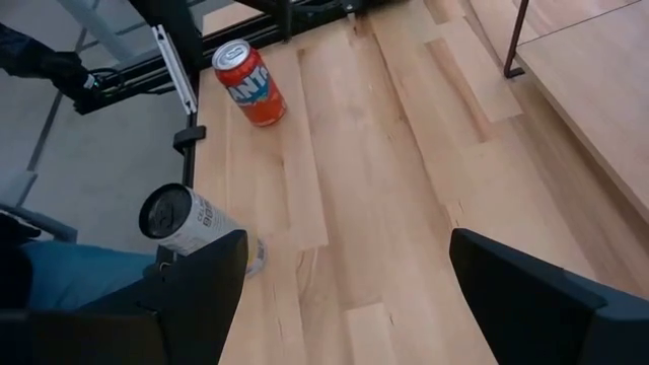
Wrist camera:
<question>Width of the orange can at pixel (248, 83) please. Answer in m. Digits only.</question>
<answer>0.061</answer>
